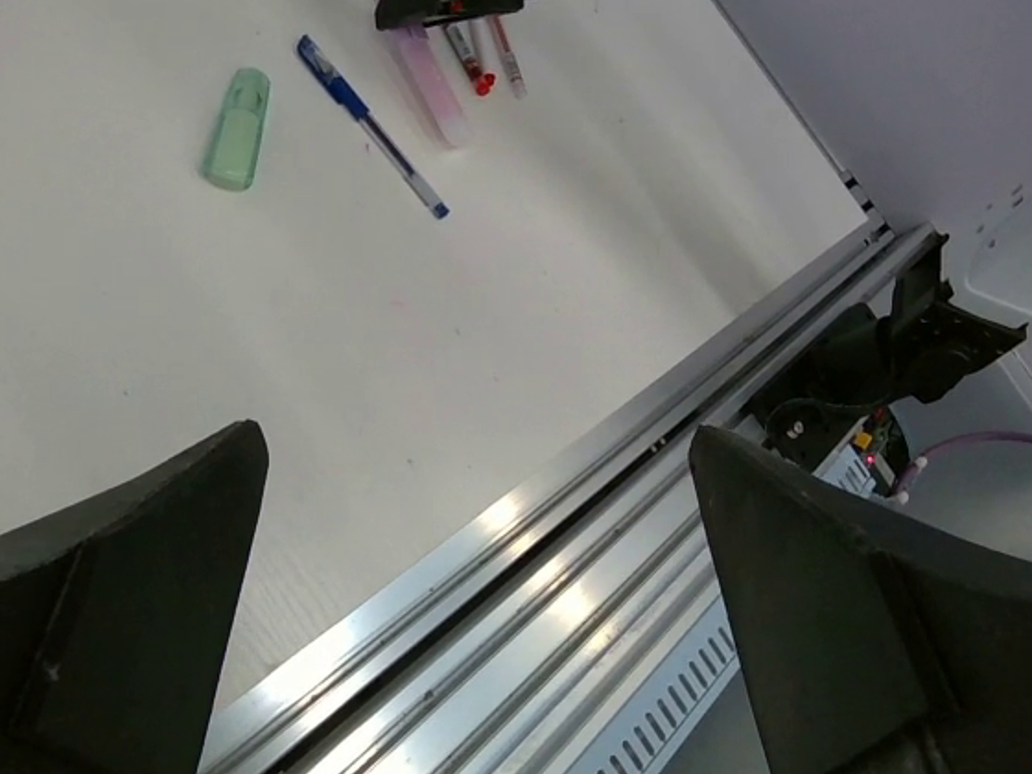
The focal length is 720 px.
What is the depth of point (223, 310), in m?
0.377
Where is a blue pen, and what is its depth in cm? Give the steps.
Position in the image: (317, 63)
Endpoints: (299, 40), (445, 216)
Size in pixels = sqrt((445 - 299)^2 + (216 - 40)^2) = 229 px
True size: about 14.7 cm
Depth = focal length * true size / size in pixels = 720 * 14.7 / 229 = 46.2 cm
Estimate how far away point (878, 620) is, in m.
0.078
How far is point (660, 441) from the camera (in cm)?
48.8
